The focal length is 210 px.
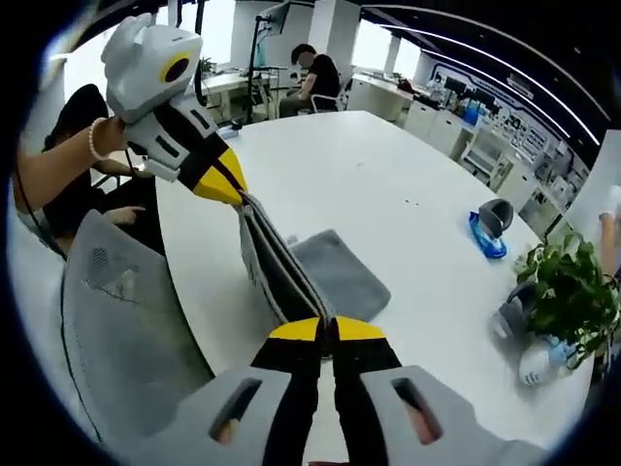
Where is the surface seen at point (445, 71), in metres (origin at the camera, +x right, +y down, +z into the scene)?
(3.777, -4.702, 3.982)

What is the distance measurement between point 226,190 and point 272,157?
478 mm

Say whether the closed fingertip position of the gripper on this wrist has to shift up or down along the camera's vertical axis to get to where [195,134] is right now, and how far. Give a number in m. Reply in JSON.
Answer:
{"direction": "up", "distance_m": 0.140}

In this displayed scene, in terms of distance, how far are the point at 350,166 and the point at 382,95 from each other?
10.163 ft

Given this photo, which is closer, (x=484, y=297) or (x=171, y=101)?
(x=171, y=101)

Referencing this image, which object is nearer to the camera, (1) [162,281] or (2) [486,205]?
(1) [162,281]

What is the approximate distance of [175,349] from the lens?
20.7 centimetres

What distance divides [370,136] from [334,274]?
2.346 feet

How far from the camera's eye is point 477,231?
1.583ft

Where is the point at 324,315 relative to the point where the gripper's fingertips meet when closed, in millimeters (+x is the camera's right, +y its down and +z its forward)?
(-9, 2, -3)

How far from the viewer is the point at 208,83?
1.726 meters

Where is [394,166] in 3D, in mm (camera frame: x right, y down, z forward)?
(260, -213, 676)

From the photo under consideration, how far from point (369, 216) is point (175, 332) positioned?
0.465 meters

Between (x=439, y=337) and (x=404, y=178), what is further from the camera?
(x=404, y=178)

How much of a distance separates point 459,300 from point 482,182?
8.413 feet

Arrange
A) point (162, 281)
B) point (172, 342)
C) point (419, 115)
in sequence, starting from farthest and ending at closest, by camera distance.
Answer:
point (419, 115)
point (162, 281)
point (172, 342)

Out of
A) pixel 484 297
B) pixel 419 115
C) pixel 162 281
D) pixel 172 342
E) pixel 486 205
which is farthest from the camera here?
pixel 419 115

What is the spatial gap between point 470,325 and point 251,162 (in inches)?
27.75

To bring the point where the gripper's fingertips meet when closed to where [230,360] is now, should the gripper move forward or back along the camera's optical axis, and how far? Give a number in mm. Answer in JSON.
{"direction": "forward", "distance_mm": 106}

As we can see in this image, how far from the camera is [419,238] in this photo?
454 mm

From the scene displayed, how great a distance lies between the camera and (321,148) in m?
0.685

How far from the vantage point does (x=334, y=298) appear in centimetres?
32.7

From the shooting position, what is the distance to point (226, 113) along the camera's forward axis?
2453 mm

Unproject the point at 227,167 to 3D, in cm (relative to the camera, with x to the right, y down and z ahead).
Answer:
(-8.6, -5.4, 16.9)

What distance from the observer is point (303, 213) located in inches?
17.96

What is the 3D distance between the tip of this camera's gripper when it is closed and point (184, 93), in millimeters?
232

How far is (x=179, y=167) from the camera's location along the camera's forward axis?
0.134m
